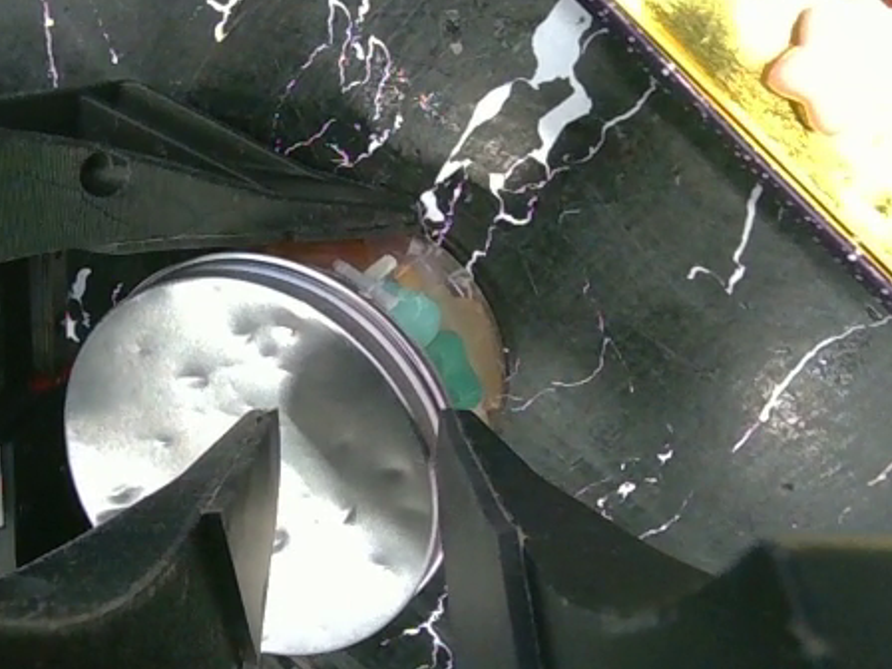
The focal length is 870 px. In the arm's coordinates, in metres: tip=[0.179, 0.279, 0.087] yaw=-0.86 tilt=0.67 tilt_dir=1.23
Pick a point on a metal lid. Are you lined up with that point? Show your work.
Metal lid: pixel (239, 335)
Where the gripper would land if it went straight down: (444, 330)
Offset right in the image ≈ -0.025 m
Offset up in the image ≈ 0.011 m
Image right, in the arm's axes = (cos(yaw), sin(yaw)) = (cos(-0.86), sin(-0.86)) = (0.652, -0.758)
Image up, in the arm's axes = (-sin(yaw), cos(yaw)) = (0.758, 0.652)
Move = offset right · image right + offset up · image up = -0.025 · (0.652, -0.758) + 0.011 · (0.758, 0.652) = (-0.008, 0.026) m
Target = tip + move = (0.179, 0.279) + (-0.008, 0.026) = (0.171, 0.305) m
Distance to move = √((-0.008)² + 0.026²) = 0.027 m
Lined up (within 0.02 m)? 0.027 ≥ 0.02, so no
